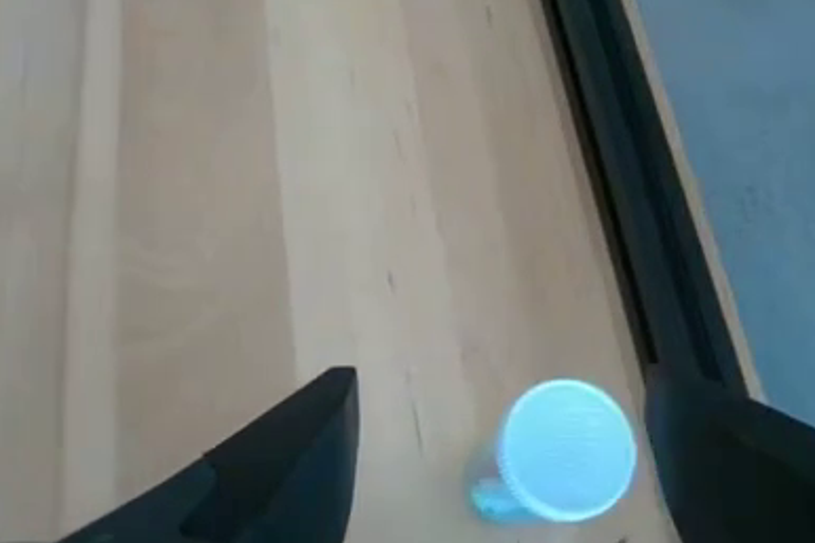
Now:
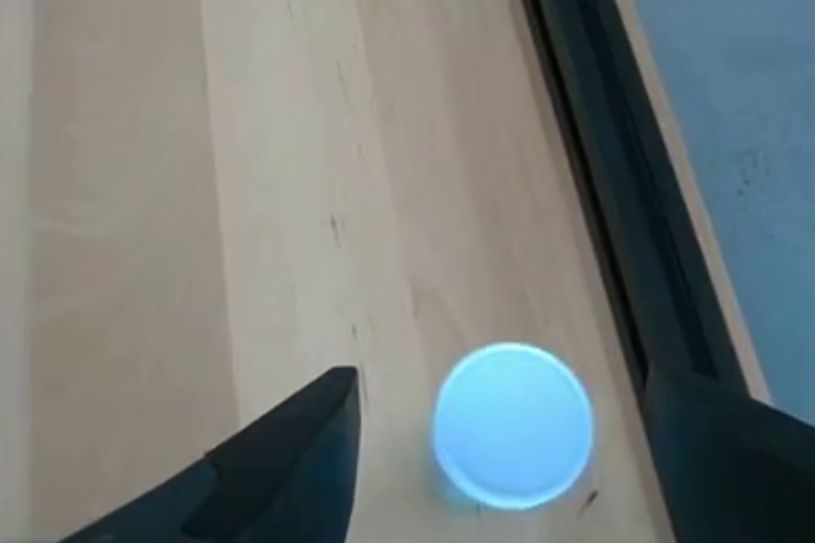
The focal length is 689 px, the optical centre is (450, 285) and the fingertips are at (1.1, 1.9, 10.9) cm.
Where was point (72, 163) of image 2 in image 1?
[156, 215]
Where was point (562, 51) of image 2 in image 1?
[594, 109]
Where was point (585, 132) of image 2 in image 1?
[617, 192]
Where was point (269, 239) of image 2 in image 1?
[331, 292]
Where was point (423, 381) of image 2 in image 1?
[473, 423]
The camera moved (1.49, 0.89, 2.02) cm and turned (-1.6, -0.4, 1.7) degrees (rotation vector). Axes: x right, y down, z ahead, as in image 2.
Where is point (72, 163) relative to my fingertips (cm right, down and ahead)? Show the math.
In image 1: (156, 215)
Lens distortion: small
Without the rotation = (156, 215) rotated by (1.6, 0.4, -1.7) degrees = (159, 204)
Disparity in x = 159 - 72 = 87 px
Pixels from centre = 159 - 450 = -291 px
Depth = (focal length * move right - pixels from centre * move ahead) / disparity = (689 * 1.49 - (-291) * 2.02) / 87 = (1026.61 - (-587.82)) / 87 = 1614.43 / 87 = 18.6 cm
Right of the camera = (x - centre x) * depth / focal length = (72 - 450) * 18.6 / 689 = -10.2 cm
Down from the camera = (y - centre y) * depth / focal length = (163 - 285) * 18.6 / 689 = -3.3 cm
Offset = (right, down, depth) - fingertips = (-10.2, -3.3, 18.6) - (1.1, 1.9, 10.9) = (-11.3, -5.2, 7.7) cm
Would closing now pinch that exact spot? no
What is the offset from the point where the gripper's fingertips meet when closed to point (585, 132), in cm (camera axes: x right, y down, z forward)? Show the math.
In image 1: (617, 192)
Lens distortion: small
Without the rotation = (617, 192) rotated by (1.6, 0.4, -1.7) degrees = (620, 167)
Disparity in x = 620 - 585 = 35 px
Pixels from centre = 620 - 450 = 170 px
Depth = (focal length * move right - pixels from centre * move ahead) / disparity = (689 * 1.49 - 170 * 2.02) / 35 = (1026.61 - 343.4) / 35 = 683.21 / 35 = 19.5 cm
Right of the camera = (x - centre x) * depth / focal length = (585 - 450) * 19.5 / 689 = 3.8 cm
Down from the camera = (y - centre y) * depth / focal length = (132 - 285) * 19.5 / 689 = -4.3 cm
Offset = (right, down, depth) - fingertips = (3.8, -4.3, 19.5) - (1.1, 1.9, 10.9) = (2.7, -6.2, 8.6) cm
Would closing now pinch that exact spot? no
